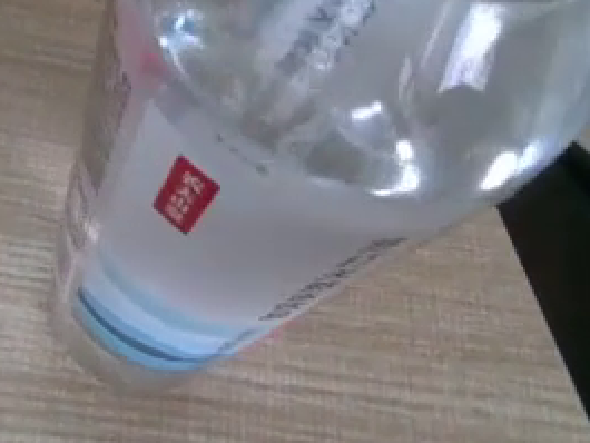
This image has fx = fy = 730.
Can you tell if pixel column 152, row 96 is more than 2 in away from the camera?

yes

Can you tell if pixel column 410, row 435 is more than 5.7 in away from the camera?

yes

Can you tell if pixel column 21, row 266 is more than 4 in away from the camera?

yes

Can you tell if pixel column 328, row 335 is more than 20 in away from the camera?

no

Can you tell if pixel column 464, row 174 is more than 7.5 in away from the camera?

no

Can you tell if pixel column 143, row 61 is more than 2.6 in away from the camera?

yes

